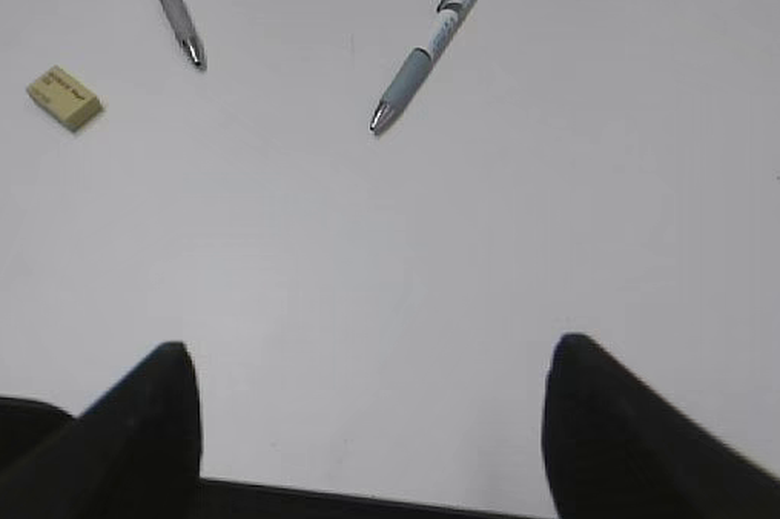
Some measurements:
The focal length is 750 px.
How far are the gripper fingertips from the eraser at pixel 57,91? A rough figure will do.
330 millimetres
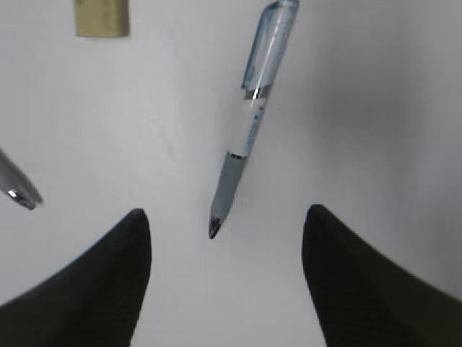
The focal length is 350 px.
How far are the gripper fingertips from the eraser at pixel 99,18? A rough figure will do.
121 millimetres
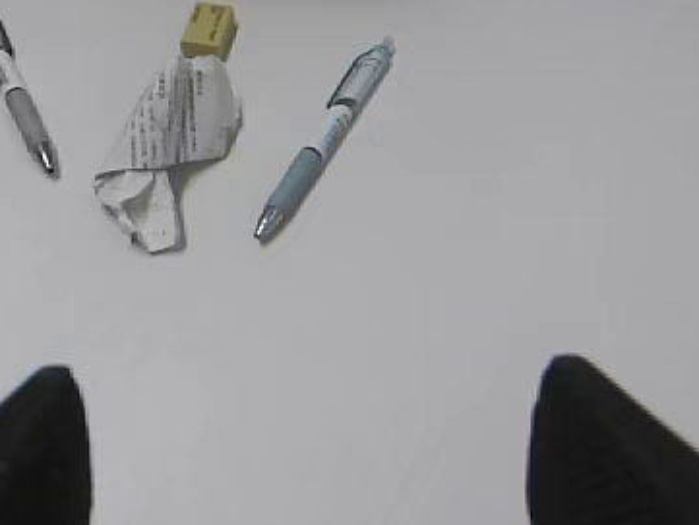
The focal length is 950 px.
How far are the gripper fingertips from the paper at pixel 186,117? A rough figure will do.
324 millimetres
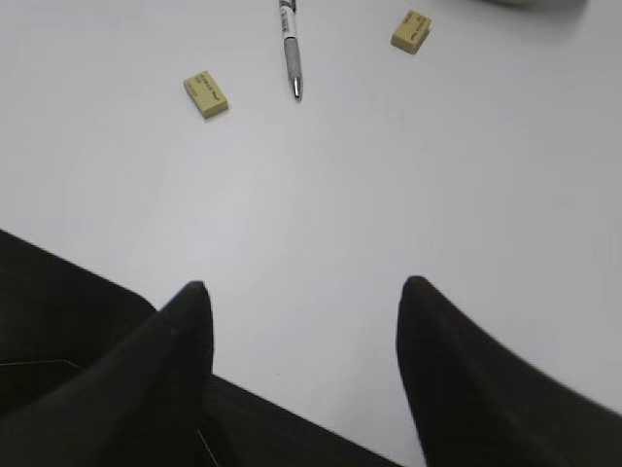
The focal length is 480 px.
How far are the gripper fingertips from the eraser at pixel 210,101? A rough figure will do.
274 millimetres
